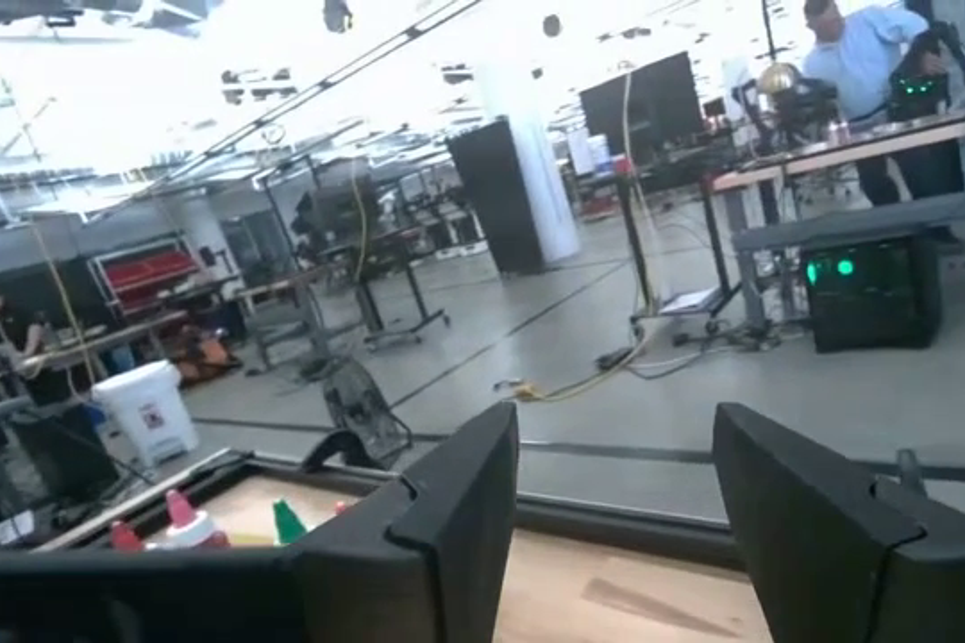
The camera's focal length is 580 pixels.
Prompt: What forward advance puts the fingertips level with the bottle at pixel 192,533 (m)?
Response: 0.226 m

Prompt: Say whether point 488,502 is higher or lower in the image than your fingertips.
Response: Lower

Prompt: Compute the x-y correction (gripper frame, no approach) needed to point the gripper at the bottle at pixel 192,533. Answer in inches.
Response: Left: 10.5 in; down: 8.7 in

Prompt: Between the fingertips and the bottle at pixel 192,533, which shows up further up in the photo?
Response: The fingertips

